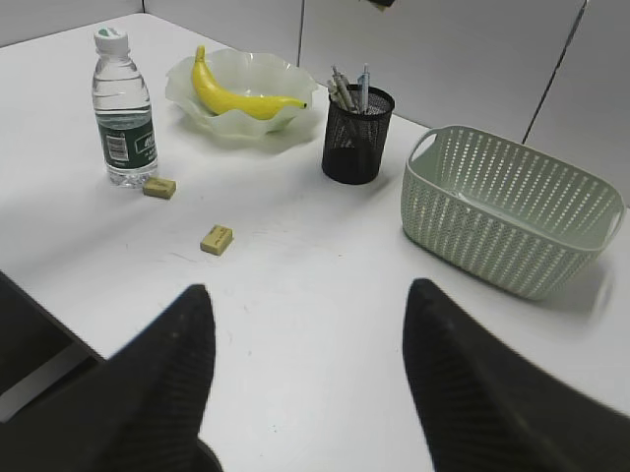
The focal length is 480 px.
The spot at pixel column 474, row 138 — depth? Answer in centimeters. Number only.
58.5

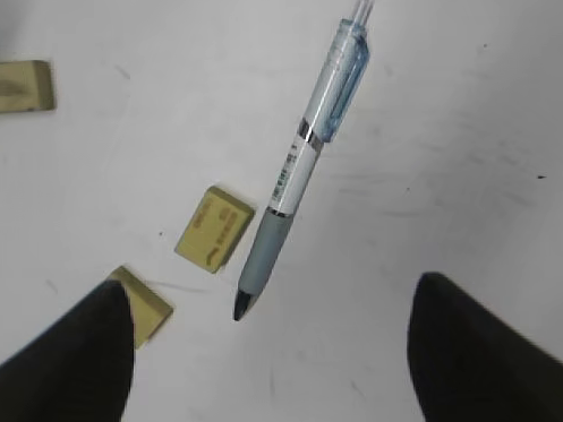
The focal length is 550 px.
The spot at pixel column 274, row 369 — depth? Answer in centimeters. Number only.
25.6

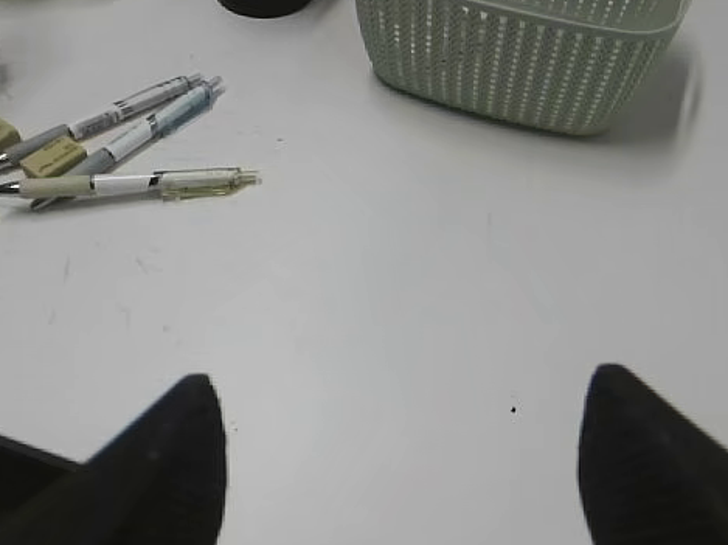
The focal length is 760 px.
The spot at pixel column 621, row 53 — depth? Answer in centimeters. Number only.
42.1

